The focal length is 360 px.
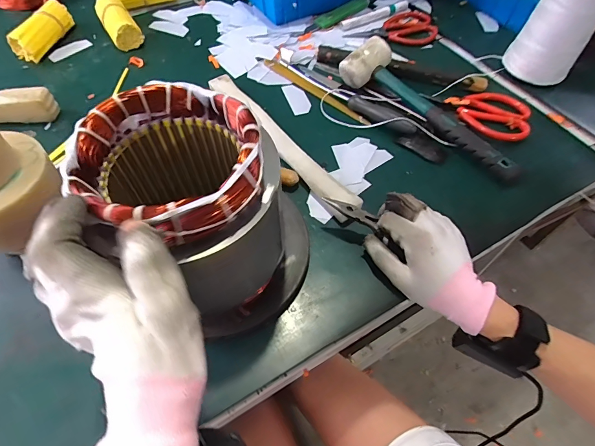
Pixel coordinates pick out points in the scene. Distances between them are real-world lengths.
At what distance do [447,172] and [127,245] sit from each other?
396 mm

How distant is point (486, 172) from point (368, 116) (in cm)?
17.1

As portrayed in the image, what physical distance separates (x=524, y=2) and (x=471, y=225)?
40.5cm

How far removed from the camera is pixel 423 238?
34.9cm

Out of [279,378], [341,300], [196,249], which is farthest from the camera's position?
[341,300]

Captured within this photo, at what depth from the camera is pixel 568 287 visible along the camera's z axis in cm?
126.3

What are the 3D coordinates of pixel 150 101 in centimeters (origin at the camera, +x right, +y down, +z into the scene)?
(-11.5, -9.5, 28.2)

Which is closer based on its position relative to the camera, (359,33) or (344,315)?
(344,315)

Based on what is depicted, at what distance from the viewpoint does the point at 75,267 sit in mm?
185

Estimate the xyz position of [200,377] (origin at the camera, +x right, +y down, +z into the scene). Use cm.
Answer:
(-5.0, 7.9, 18.4)

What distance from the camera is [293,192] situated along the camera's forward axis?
44.6cm

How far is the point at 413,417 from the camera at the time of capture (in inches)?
19.42

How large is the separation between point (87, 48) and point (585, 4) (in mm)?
720

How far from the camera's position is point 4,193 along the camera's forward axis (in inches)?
13.23

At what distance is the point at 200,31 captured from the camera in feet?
2.060

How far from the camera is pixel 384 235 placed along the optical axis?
376mm

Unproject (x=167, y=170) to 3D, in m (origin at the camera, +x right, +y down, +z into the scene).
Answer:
(-0.122, -0.050, 0.339)

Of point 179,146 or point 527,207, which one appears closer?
point 179,146

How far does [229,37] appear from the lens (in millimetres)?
617

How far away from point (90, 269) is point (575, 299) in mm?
1578

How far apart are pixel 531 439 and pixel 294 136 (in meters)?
1.034

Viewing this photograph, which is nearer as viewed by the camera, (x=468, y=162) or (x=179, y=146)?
(x=179, y=146)

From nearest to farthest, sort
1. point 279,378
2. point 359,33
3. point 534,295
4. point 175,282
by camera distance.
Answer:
point 175,282 < point 279,378 < point 359,33 < point 534,295
